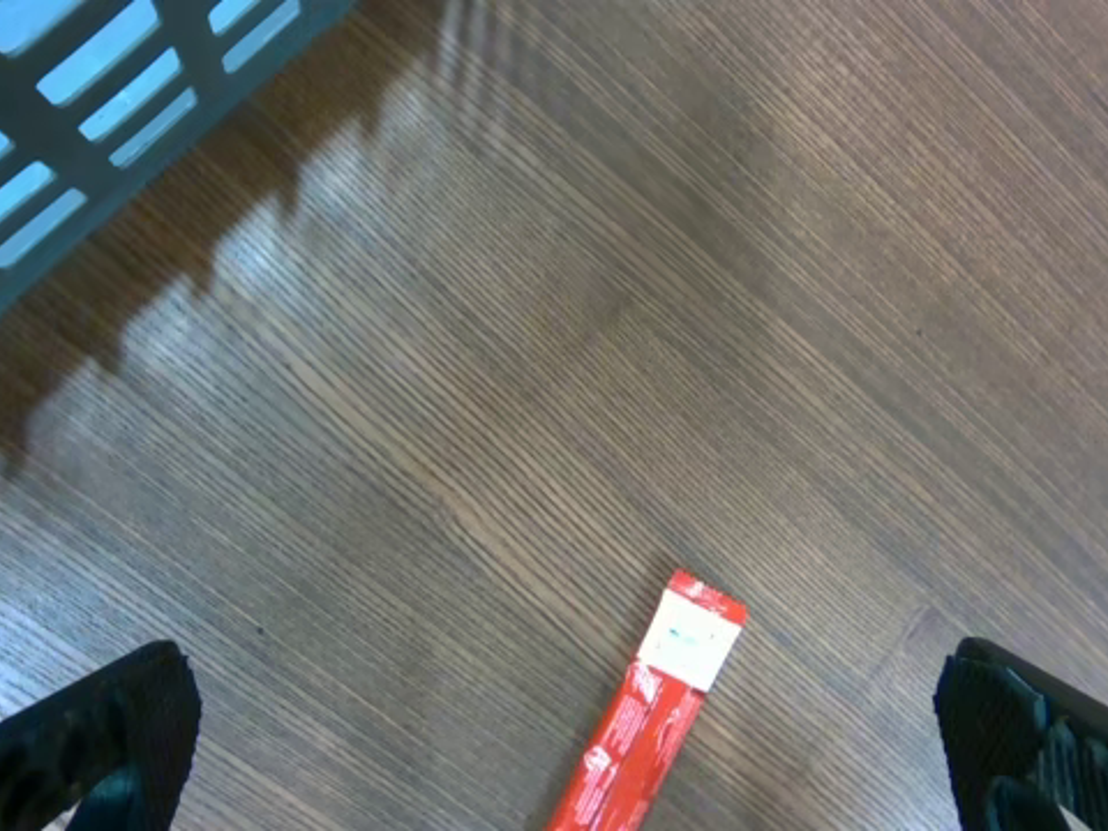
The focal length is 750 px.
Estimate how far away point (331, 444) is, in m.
0.239
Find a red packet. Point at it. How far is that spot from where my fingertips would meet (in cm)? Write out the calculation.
Where the fingertips would meet: pixel (564, 682), depth ≈ 9.5 cm
Red packet: pixel (695, 626), depth ≈ 25.5 cm
Forward = object depth - fingertip depth = 25.5 - 9.5 = 16.0 cm
Right of the fingertips ≈ 4.3 cm
Down from the fingertips ≈ 3.7 cm
Straight-line distance = sqrt(forward^2 + right^2 + down^2) = sqrt(16.0^2 + 4.3^2 + 3.7^2) = 17.0 cm
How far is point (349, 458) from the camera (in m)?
0.240
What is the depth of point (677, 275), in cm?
26.6
